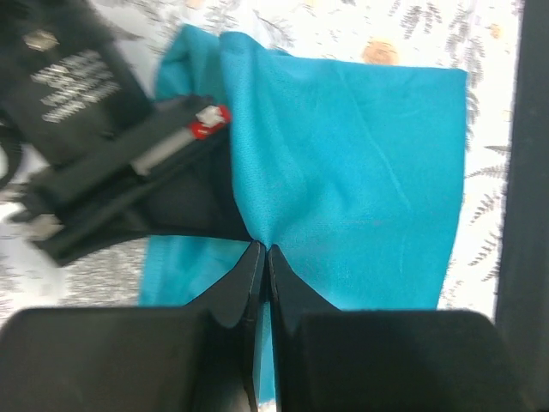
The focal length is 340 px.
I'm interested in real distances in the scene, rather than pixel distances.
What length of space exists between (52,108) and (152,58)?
100 mm

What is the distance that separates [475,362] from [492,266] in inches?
11.88

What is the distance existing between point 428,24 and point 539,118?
0.123 meters

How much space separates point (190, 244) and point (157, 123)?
103 millimetres

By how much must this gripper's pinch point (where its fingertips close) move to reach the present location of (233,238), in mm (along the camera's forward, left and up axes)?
(39, 18, 2)

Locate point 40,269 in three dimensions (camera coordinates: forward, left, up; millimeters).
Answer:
(214, 146, -39)

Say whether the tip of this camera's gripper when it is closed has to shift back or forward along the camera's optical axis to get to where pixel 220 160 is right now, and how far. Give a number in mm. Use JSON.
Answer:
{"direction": "forward", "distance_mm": 24}

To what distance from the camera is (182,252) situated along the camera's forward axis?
22.5 centimetres

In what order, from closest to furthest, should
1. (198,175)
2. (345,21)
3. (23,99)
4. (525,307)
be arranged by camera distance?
1. (23,99)
2. (198,175)
3. (345,21)
4. (525,307)

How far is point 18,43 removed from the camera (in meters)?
0.118

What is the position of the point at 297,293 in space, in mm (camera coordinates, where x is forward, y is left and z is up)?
(88, -8, -22)

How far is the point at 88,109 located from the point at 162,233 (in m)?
0.063

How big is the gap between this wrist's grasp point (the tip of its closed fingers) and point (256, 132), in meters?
0.053

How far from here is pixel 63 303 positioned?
219 millimetres

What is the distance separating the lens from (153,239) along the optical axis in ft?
0.724

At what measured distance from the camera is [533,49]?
0.260 m

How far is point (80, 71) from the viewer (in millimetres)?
129

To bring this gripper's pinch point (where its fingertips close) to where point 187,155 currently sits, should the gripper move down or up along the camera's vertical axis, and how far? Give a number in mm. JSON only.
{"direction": "up", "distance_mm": 42}

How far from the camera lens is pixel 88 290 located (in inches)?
8.70

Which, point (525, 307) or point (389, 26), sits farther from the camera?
point (525, 307)

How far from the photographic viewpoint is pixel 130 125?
14.1cm

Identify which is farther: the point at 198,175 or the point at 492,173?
the point at 492,173

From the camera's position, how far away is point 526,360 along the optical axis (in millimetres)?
297

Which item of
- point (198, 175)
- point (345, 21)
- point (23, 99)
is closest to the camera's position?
point (23, 99)

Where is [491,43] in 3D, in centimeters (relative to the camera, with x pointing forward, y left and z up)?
(25.3, -17.0, 12.6)

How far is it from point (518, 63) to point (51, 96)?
0.316 m

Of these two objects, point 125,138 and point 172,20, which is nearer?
point 125,138
